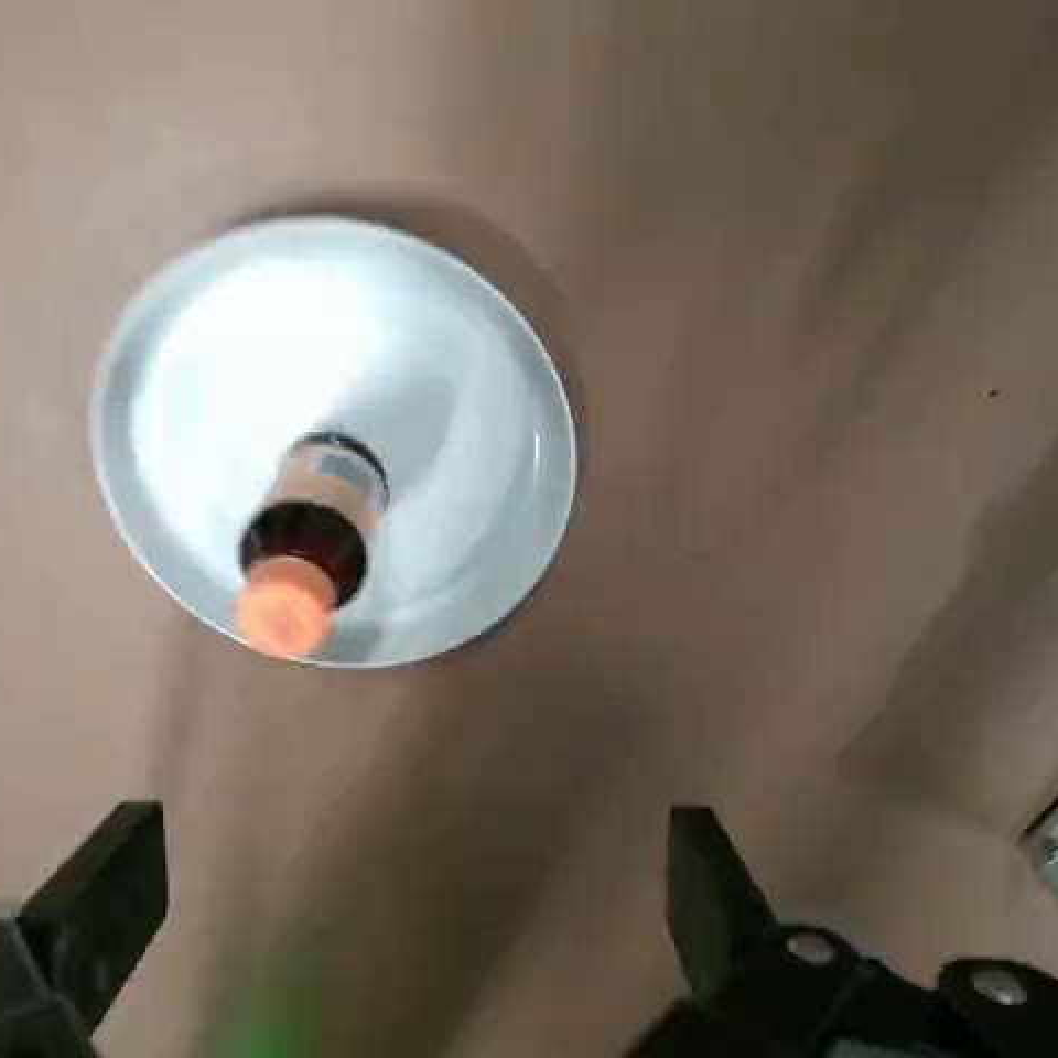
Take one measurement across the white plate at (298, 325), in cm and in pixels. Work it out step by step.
Real span ~ 18.5 cm
Edge pixels: (102, 365), (568, 516)
Span in the image = sqrt((568 - 102)**2 + (516 - 365)**2) = 490 px
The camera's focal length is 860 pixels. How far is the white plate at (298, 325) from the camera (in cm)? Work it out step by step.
Distance from the camera = focal length * real span / span in the image = 860 * 18.5 / 490 = 32.5 cm
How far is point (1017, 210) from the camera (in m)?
0.30
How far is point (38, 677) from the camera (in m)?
0.40
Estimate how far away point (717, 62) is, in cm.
27.9
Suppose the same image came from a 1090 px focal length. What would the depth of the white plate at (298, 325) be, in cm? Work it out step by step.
Distance from the camera = focal length * real span / span in the image = 1090 * 18.5 / 490 = 41.2 cm
